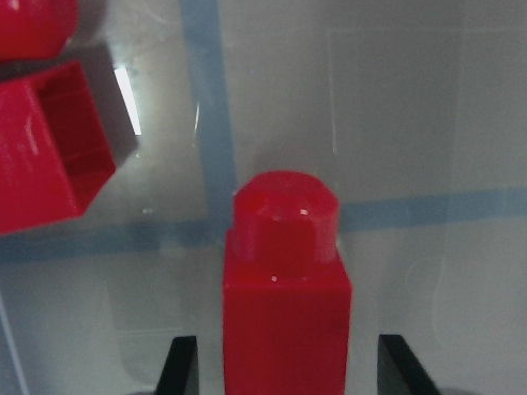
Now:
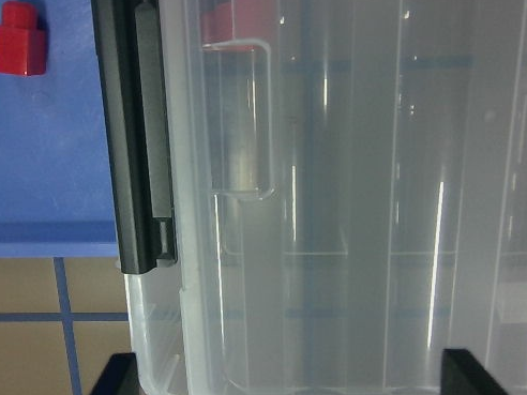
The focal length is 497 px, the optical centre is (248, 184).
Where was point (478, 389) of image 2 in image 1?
on the gripper
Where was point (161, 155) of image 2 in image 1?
out of view
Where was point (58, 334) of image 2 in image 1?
out of view
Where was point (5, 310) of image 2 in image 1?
out of view
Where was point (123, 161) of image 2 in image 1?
out of view
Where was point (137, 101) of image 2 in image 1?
out of view
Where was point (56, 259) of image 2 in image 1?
out of view
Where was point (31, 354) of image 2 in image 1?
out of view
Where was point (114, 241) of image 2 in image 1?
out of view
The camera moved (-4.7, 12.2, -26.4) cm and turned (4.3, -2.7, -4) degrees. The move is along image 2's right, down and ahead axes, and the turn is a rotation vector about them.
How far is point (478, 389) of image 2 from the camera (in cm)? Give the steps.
Match in image 1: it moves with the camera, so can't triangulate
Depth ≈ 12.0 cm
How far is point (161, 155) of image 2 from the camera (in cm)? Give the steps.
Match in image 1: out of view, so can't triangulate
Depth ≈ 26.6 cm
